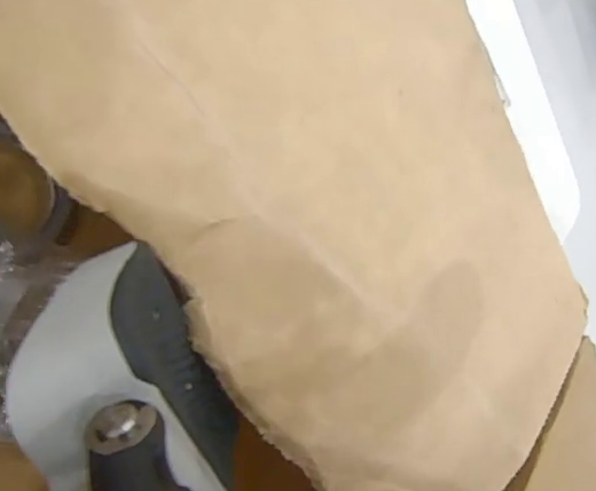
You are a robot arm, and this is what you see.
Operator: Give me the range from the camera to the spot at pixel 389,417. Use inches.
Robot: 5 in, roughly.
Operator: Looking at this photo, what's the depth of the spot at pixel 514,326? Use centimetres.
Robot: The spot at pixel 514,326 sits about 16 cm away.
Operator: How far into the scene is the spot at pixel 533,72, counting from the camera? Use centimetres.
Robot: I'd say 50 cm.
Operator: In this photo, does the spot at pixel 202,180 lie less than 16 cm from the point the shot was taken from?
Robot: yep
